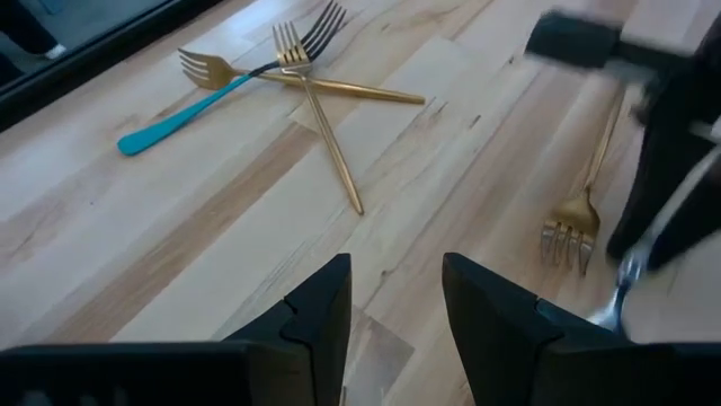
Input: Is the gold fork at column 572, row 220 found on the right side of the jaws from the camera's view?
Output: Yes
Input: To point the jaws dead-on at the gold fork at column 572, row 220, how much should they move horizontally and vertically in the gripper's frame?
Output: 109 millimeters to the right and 23 millimeters down
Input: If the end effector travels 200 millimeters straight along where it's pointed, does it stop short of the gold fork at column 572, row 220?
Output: No
